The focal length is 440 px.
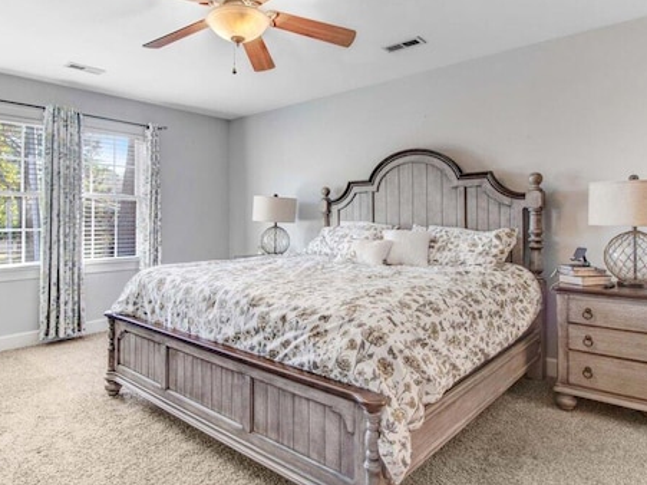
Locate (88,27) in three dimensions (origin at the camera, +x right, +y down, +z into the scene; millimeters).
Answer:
(-1671, -1522, 2980)

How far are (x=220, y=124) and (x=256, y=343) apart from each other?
435cm

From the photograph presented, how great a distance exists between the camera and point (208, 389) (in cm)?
237

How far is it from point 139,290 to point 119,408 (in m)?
0.76

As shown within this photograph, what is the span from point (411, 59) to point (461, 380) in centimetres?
271

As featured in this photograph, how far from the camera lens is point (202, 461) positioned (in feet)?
7.41

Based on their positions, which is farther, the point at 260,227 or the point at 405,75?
the point at 260,227

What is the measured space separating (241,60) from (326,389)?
294 cm

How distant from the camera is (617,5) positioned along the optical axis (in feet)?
9.40

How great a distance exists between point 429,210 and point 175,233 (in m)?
3.07

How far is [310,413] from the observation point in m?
1.90

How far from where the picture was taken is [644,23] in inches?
121

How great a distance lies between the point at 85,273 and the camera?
4.56 metres

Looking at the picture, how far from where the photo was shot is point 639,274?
2949 millimetres

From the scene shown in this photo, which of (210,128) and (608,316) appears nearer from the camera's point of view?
(608,316)

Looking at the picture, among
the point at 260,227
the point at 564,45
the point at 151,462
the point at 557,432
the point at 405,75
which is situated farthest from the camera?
the point at 260,227

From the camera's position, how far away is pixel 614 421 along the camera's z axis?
9.13 feet

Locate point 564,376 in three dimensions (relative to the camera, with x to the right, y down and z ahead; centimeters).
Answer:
(152, 84, 294)

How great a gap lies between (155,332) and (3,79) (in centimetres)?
309

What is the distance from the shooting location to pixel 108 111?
4.64 meters

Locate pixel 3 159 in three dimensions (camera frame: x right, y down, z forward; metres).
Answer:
(-3.03, -0.78, 3.99)

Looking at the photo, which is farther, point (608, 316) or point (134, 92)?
point (134, 92)

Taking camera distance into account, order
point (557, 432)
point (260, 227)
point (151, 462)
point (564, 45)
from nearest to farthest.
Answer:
point (151, 462), point (557, 432), point (564, 45), point (260, 227)
